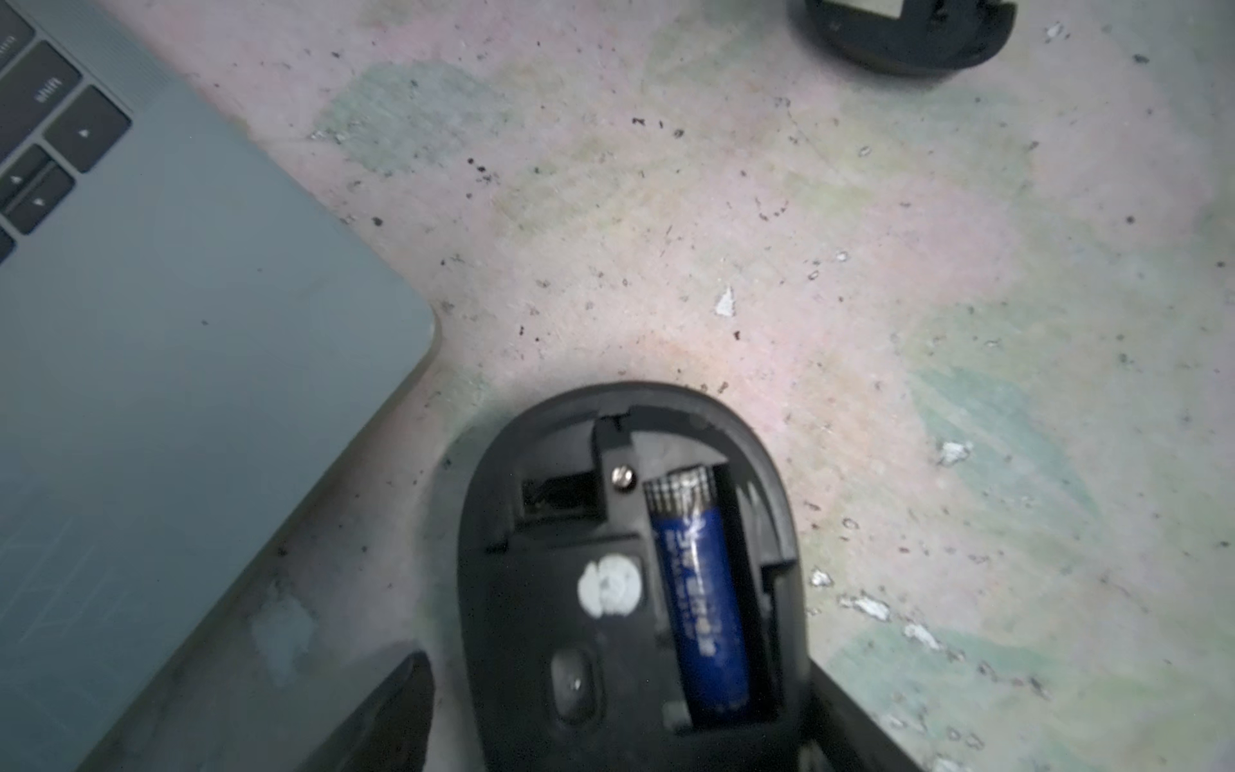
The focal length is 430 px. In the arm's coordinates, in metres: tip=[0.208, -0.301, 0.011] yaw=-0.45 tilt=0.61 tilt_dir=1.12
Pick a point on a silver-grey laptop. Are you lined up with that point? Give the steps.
Silver-grey laptop: pixel (212, 336)
Where the gripper would land if it went straight down: (603, 658)
Offset right in the image ≈ -0.091 m
Offset up in the image ≈ 0.067 m
Image right, in the arm's axes = (cos(yaw), sin(yaw)) = (cos(-0.45), sin(-0.45)) = (0.900, -0.435)
Image up, in the arm's axes = (-sin(yaw), cos(yaw)) = (0.435, 0.900)
Move = offset right * image right + offset up * image up = -0.091 * (0.900, -0.435) + 0.067 * (0.435, 0.900) = (-0.053, 0.100) m
New position = tip + move = (0.208, -0.301) + (-0.053, 0.100) = (0.155, -0.201) m
Distance to move = sqrt((-0.053)^2 + 0.100^2) = 0.113 m
Lined up (within 0.02 m)? 0.113 >= 0.02, so no
